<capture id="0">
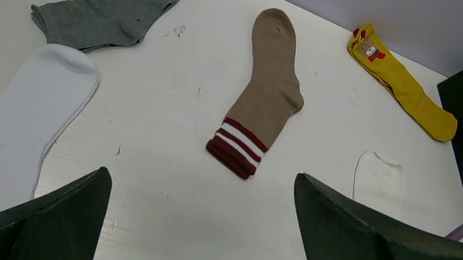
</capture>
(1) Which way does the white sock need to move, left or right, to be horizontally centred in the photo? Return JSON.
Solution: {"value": "left"}
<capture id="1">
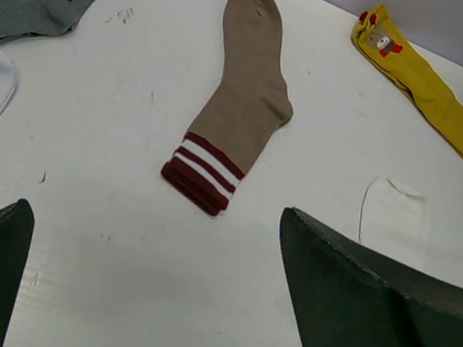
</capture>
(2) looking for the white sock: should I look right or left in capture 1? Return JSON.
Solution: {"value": "right"}
